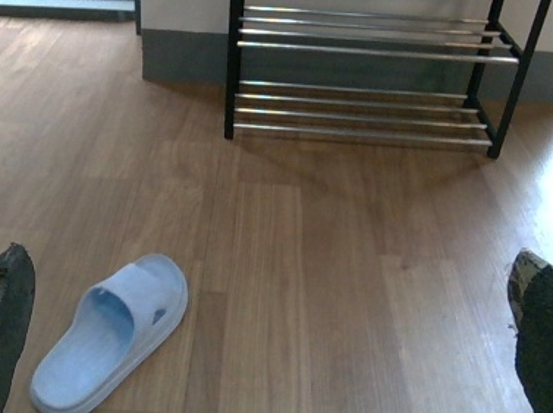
Which direction, right or left, gets the pale blue slipper over to the whole shoe rack at (x=261, y=106)?

right

to bring the pale blue slipper to the whole shoe rack at (x=261, y=106), closer to camera or farther from camera?

farther

Does the pale blue slipper need to move down or up in the image so that it reaches the whole shoe rack at (x=261, y=106)?

up

